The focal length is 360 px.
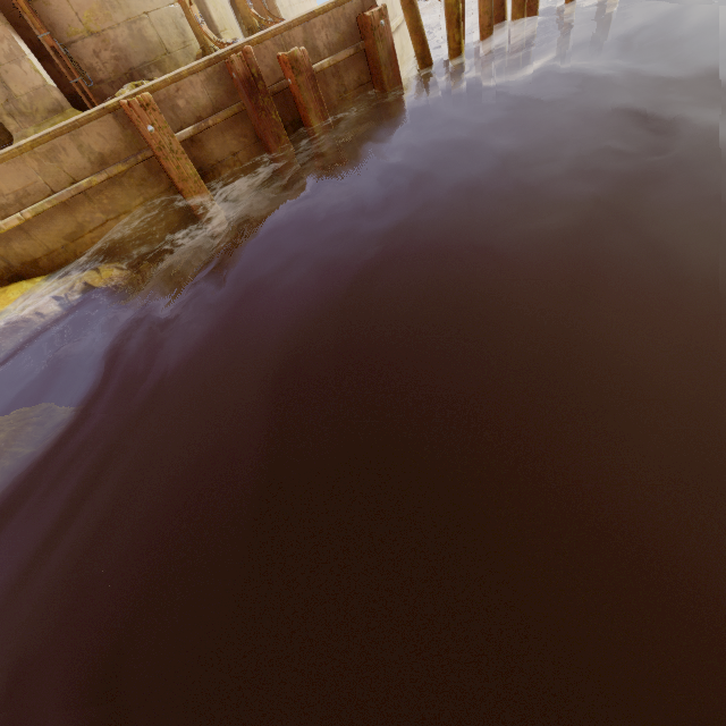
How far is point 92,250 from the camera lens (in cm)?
600

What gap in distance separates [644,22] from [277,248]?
9.74m

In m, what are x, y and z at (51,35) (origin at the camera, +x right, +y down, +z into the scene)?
(-5.48, -5.76, 6.39)

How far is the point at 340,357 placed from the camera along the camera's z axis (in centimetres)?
357

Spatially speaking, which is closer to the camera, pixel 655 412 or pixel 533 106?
pixel 655 412

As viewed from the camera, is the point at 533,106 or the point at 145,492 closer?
the point at 145,492

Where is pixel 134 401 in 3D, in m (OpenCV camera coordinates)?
(-2.66, 0.44, 4.22)

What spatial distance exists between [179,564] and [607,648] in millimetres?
2595

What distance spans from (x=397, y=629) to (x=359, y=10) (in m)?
8.95

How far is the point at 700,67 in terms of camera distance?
5.49 meters

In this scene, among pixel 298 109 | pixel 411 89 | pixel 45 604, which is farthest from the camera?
pixel 411 89

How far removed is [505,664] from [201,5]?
1143 centimetres

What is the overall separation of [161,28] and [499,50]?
6680 millimetres

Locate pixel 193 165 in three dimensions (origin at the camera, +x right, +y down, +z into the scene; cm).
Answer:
(-290, -339, 621)

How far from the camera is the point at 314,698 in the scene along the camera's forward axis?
1836 millimetres

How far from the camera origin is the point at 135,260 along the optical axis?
6.31 m

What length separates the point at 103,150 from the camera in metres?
5.52

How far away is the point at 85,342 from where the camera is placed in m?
5.84

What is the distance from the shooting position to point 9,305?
533 cm

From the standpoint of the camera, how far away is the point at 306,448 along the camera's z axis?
2.94 m

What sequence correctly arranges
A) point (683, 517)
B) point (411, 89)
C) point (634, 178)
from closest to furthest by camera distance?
point (683, 517) → point (634, 178) → point (411, 89)

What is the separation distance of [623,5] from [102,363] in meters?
15.1
